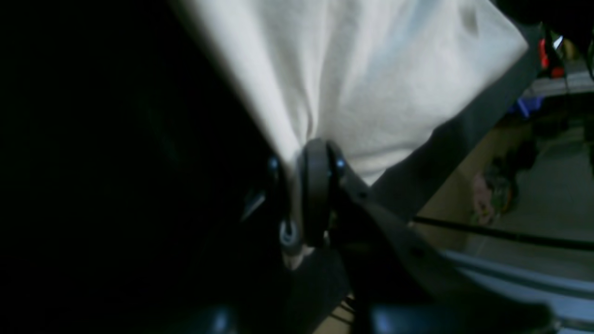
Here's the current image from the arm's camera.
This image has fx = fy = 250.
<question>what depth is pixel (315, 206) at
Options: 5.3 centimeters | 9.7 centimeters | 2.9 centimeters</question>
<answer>9.7 centimeters</answer>
